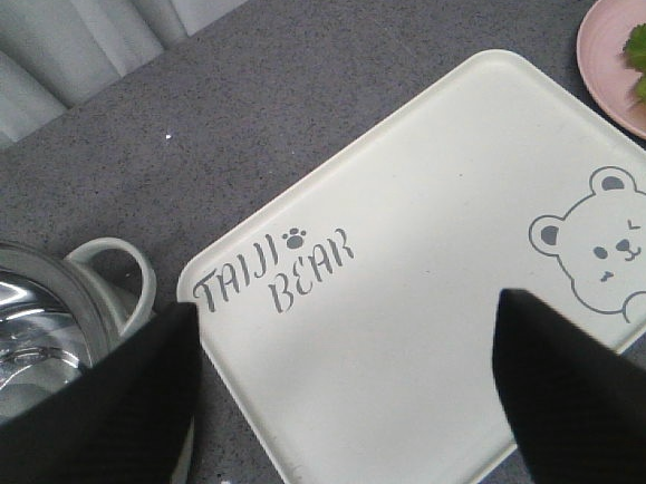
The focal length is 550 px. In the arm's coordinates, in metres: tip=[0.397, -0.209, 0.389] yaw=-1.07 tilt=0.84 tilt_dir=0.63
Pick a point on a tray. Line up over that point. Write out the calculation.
Tray: at (346, 302)
Going straight down, the gripper lands at: (397, 420)
Error right in the picture: about -0.037 m
Error up in the picture: about 0.087 m
Picture right, in the arm's axes = (cos(yaw), sin(yaw)) = (cos(-1.07), sin(-1.07)) = (0.480, -0.877)
Picture up, in the arm's axes = (-sin(yaw), cos(yaw)) = (0.877, 0.480)
Move = error right * picture right + error up * picture up = -0.037 * (0.480, -0.877) + 0.087 * (0.877, 0.480) = (0.059, 0.074) m
Goal = tip + move = (0.397, -0.209) + (0.059, 0.074) = (0.456, -0.135) m
Length of the move = sqrt(0.059^2 + 0.074^2) = 0.095 m
Lined up before the move (within 0.02 m)? 0.095 >= 0.02, so no
